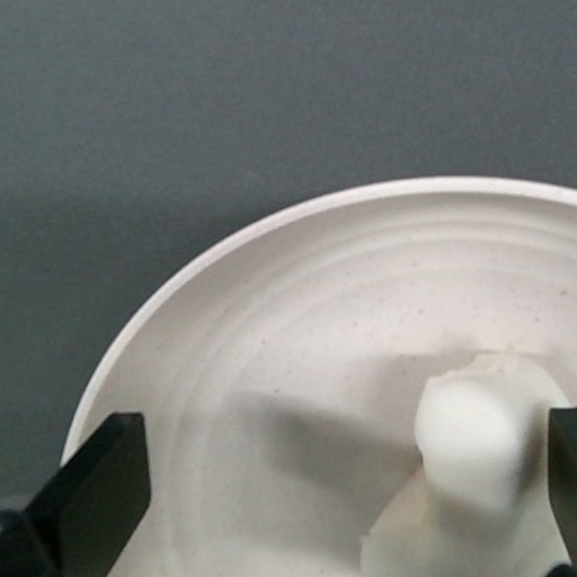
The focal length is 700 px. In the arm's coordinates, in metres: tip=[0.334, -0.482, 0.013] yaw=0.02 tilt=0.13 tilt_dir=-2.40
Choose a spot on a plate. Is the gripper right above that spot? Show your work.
Plate: at (275, 366)
Where the gripper would land: (361, 422)
Gap right in the image ≈ -0.022 m
Gap up in the image ≈ 0.015 m
Image right, in the arm's axes = (cos(yaw), sin(yaw)) = (cos(0.02), sin(0.02)) = (1.000, 0.020)
Image up, in the arm's axes = (-sin(yaw), cos(yaw)) = (-0.020, 1.000)
Move = gap right · image right + gap up · image up = -0.022 · (1.000, 0.020) + 0.015 · (-0.020, 1.000) = (-0.022, 0.015) m
New position = tip + move = (0.334, -0.482) + (-0.022, 0.015) = (0.312, -0.467) m
Length of the move = √((-0.022)² + 0.015²) = 0.027 m
Lined up (within 0.02 m)? 0.027 ≥ 0.02, so no
